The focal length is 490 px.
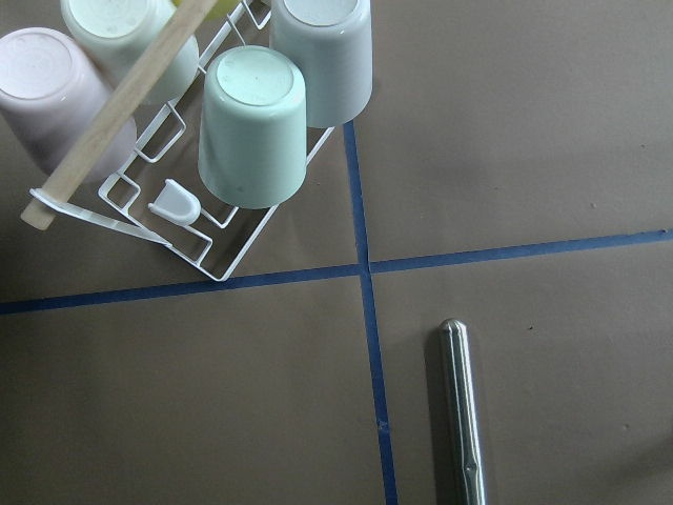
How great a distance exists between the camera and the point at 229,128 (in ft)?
0.907

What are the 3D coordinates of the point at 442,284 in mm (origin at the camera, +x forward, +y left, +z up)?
(420, -90, -25)

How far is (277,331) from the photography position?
0.416m

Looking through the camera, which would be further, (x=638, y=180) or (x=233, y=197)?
(x=638, y=180)

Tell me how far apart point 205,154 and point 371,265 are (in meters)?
0.176

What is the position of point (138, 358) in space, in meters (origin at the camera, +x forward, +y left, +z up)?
(0.413, 0.168, -0.087)

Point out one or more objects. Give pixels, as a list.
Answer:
- white wire rack [170,203]

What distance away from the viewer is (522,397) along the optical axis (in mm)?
413

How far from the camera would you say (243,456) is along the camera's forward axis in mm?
408

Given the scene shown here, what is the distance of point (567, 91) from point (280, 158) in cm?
28.9

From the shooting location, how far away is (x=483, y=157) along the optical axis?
0.429 m

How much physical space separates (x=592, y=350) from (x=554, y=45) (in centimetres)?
27.1

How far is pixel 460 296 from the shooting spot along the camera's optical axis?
42.0cm

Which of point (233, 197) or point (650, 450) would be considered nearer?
point (233, 197)

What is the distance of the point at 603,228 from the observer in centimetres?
42.5

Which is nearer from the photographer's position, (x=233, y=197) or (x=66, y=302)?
(x=233, y=197)

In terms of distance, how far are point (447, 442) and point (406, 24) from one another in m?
0.366

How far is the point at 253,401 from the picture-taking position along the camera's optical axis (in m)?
0.411
